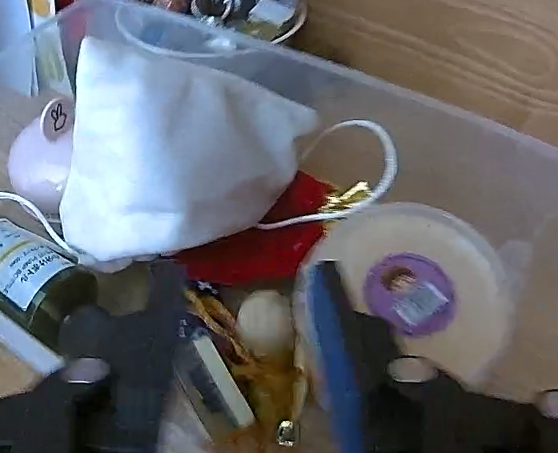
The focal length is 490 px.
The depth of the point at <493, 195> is 0.20 metres.
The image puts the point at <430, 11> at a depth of 0.26 metres.
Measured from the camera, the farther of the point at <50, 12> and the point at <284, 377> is the point at <50, 12>.
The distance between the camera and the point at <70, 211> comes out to 0.18 metres.
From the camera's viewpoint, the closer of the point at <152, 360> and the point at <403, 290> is the point at <152, 360>.
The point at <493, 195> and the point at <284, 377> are 0.12 metres apart.
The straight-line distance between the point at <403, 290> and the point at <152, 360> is 0.08 metres.
